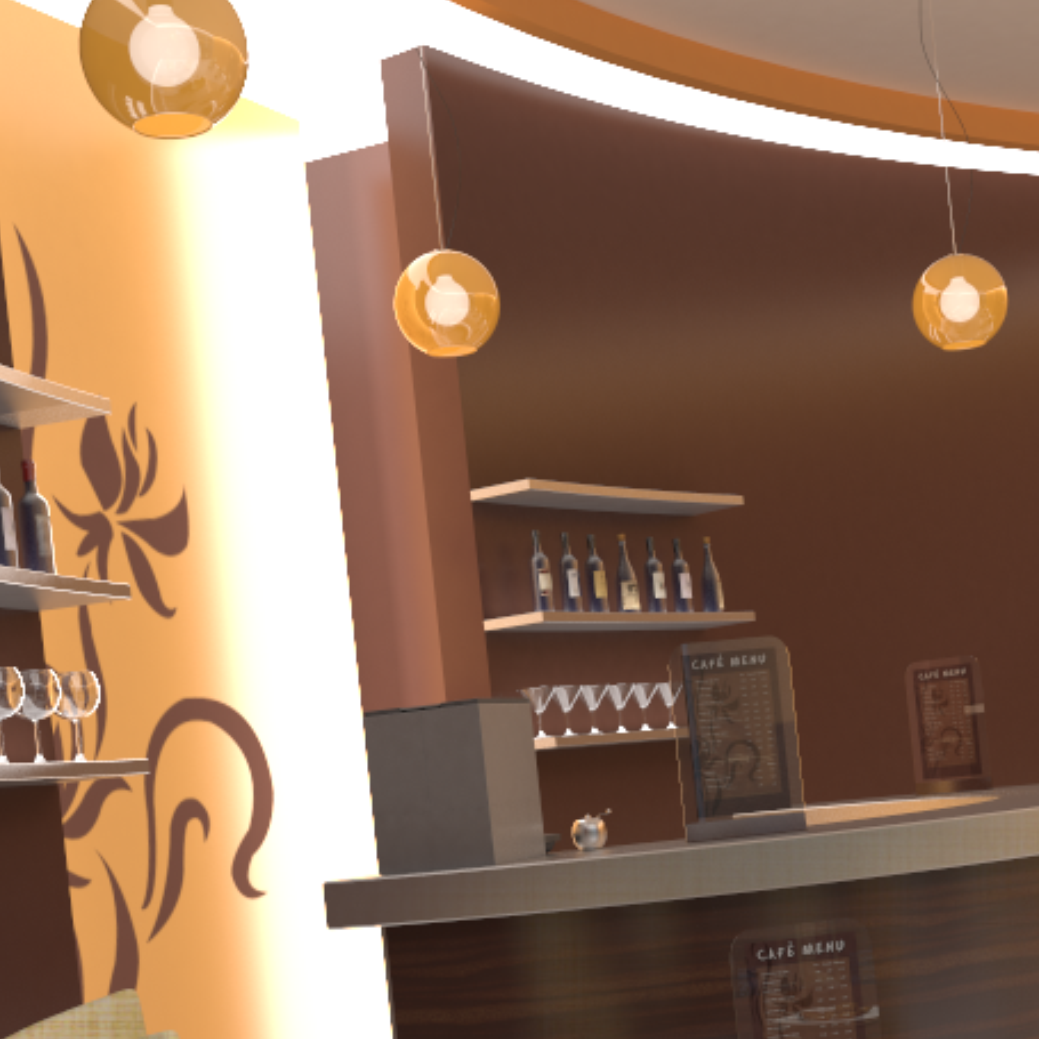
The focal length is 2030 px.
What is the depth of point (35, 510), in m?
4.686
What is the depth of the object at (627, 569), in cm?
740.0
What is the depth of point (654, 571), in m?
7.483
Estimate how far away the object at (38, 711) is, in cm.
464.9
